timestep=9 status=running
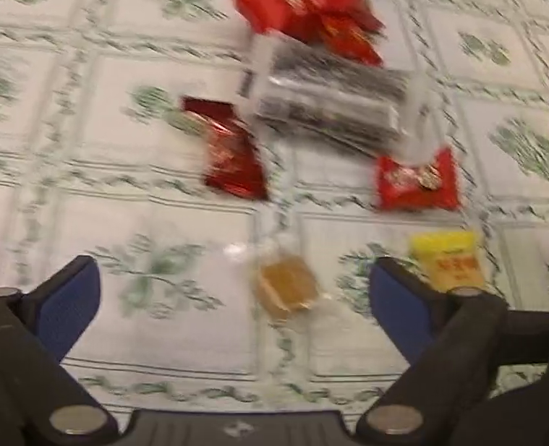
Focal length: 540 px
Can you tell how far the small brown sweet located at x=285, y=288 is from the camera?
The depth is 0.209 m.
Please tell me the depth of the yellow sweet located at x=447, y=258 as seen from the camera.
Looks like 0.227 m.
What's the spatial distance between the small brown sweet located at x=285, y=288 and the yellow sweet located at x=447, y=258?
0.073 m or so.
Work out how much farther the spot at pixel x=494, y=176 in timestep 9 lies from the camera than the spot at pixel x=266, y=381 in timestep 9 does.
About 0.080 m further away.
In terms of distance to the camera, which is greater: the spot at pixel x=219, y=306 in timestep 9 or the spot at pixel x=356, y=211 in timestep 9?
Farther: the spot at pixel x=356, y=211 in timestep 9
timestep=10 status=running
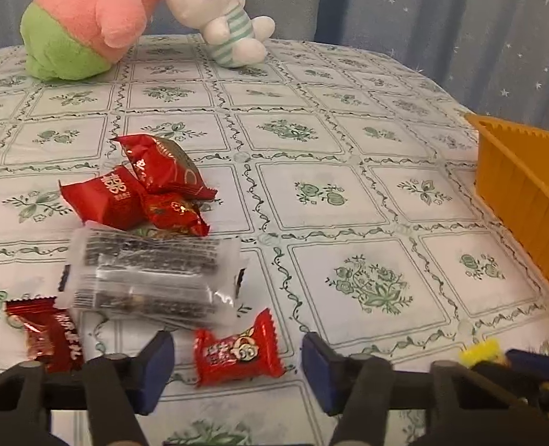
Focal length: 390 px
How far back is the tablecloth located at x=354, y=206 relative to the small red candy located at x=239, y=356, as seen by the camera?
0.130 m farther.
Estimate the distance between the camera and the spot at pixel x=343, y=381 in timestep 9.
0.201 m or so.
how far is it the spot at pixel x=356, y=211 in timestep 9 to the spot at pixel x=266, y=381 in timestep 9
I get 0.090 m.
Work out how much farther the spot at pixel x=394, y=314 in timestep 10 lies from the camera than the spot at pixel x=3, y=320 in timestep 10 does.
by 0.053 m
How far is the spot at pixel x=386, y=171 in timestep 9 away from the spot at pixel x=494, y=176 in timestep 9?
Estimated: 0.073 m.
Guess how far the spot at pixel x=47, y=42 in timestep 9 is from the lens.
Close to 0.262 m.
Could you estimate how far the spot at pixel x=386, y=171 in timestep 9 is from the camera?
I'd estimate 0.246 m.
